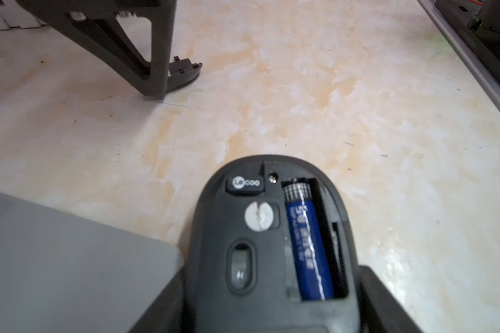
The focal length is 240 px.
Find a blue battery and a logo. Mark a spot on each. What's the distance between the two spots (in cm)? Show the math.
Blue battery: at (313, 276), depth ≈ 7.6 cm
Logo: at (239, 182), depth ≈ 9.2 cm
Difference in the image plane ≈ 3.6 cm
Depth difference = 9.2 - 7.6 = 1.6 cm
Straight-line distance = √(difference in the image plane² + depth difference²) = √(3.6² + 1.6²) = 3.9 cm
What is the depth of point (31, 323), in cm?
8.4
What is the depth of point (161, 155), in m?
0.145
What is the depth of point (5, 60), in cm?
21.6
